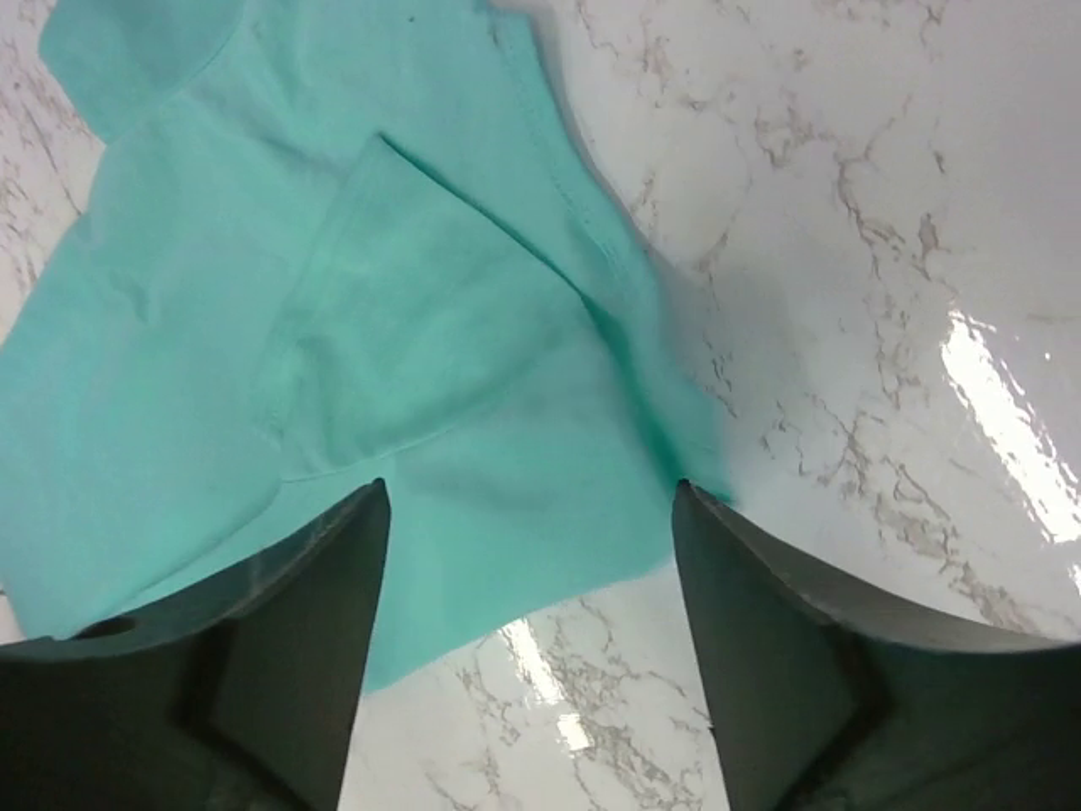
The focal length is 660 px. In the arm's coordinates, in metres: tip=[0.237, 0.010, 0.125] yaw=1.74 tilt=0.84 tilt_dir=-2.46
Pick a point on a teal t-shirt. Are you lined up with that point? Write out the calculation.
Teal t-shirt: pixel (347, 266)
Where the gripper would land, going straight down: (677, 420)
Error right in the image ≈ -0.158 m
Error up in the image ≈ 0.061 m
Image right, in the arm's axes = (cos(yaw), sin(yaw)) = (cos(1.74), sin(1.74)) = (-0.168, 0.986)
Image up, in the arm's axes = (-sin(yaw), cos(yaw)) = (-0.986, -0.168)
Move = error right * image right + error up * image up = -0.158 * (-0.168, 0.986) + 0.061 * (-0.986, -0.168) = (-0.034, -0.166) m
New position = tip + move = (0.237, 0.010) + (-0.034, -0.166) = (0.203, -0.156) m
Length of the move = sqrt((-0.034)^2 + (-0.166)^2) = 0.169 m
Lined up (within 0.02 m)? 0.169 >= 0.02, so no
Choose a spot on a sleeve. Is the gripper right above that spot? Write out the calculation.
Sleeve: pixel (119, 54)
Where the gripper would land, going straight down: (677, 420)
Error right in the image ≈ -0.311 m
Error up in the image ≈ 0.181 m
Image right, in the arm's axes = (cos(yaw), sin(yaw)) = (cos(1.74), sin(1.74)) = (-0.168, 0.986)
Image up, in the arm's axes = (-sin(yaw), cos(yaw)) = (-0.986, -0.168)
Move = error right * image right + error up * image up = -0.311 * (-0.168, 0.986) + 0.181 * (-0.986, -0.168) = (-0.126, -0.337) m
New position = tip + move = (0.237, 0.010) + (-0.126, -0.337) = (0.111, -0.327) m
Length of the move = sqrt((-0.126)^2 + (-0.337)^2) = 0.360 m
Lined up (within 0.02 m)? 0.360 >= 0.02, so no
